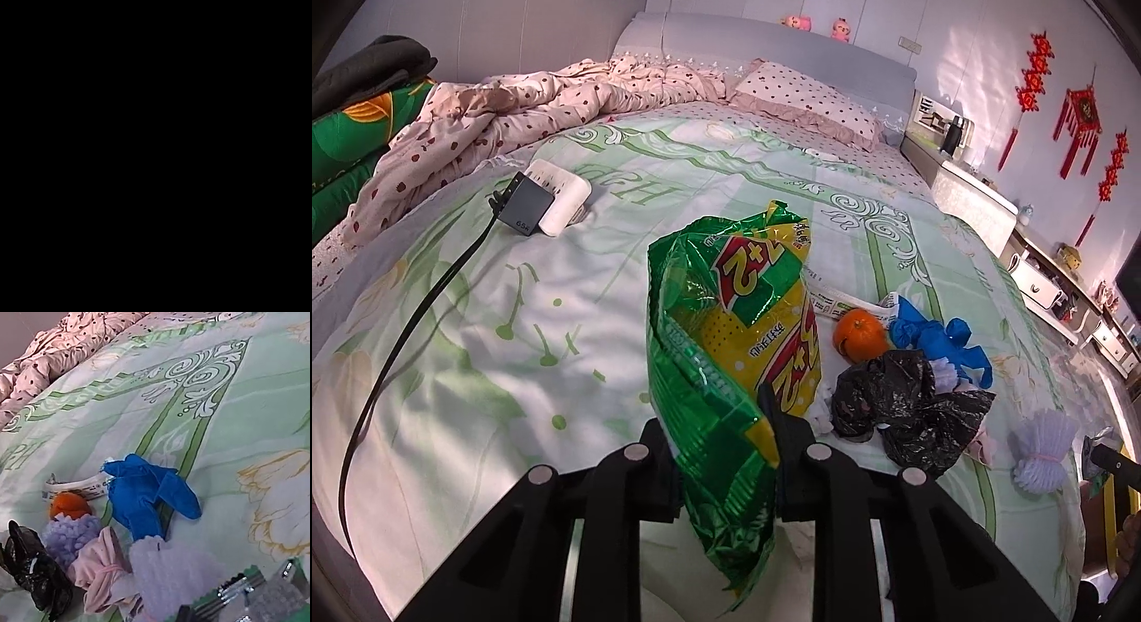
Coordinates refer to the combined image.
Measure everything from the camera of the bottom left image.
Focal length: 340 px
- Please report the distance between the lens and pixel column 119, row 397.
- Roughly 635 mm.
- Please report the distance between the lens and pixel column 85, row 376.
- Roughly 846 mm.
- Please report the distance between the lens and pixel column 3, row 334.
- Roughly 1957 mm.
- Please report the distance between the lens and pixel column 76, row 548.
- Roughly 293 mm.
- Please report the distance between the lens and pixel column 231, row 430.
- Roughly 358 mm.
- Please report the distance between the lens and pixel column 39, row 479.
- Roughly 535 mm.
